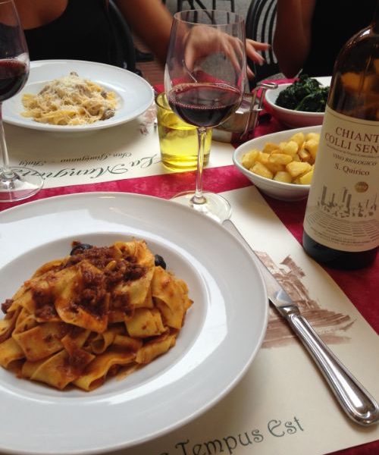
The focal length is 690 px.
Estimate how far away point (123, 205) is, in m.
0.713
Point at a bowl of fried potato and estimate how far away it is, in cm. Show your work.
Pixel: (280, 162)
Edge pixels: (240, 171), (316, 154)
Apparent size = √((316 - 240)² + (171 - 154)²) = 78 px
Real size ≈ 8.8 cm
Depth = focal length × real size / apparent size = 690 × 8.8 / 78 = 77.8 cm
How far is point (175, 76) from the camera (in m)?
0.733
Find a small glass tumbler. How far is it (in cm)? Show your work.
Pixel: (177, 139)
Edge pixels: (157, 95), (193, 168)
Apparent size = √((193 - 157)² + (168 - 95)²) = 81 px
Real size ≈ 9.9 cm
Depth = focal length × real size / apparent size = 690 × 9.9 / 81 = 84.3 cm
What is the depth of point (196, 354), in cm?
56.9
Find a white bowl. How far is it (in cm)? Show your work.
Pixel: (267, 183)
Edge pixels: (261, 136), (287, 200)
Apparent size = √((287 - 261)² + (200 - 136)²) = 69 px
Real size ≈ 7.6 cm
Depth = focal length × real size / apparent size = 690 × 7.6 / 69 = 76.0 cm
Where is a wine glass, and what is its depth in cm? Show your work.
Pixel: (205, 84)
Edge pixels: (204, 213), (207, 10)
Apparent size = √((207 - 204)² + (213 - 10)²) = 203 px
Real size ≈ 21.2 cm
Depth = focal length × real size / apparent size = 690 × 21.2 / 203 = 72.1 cm
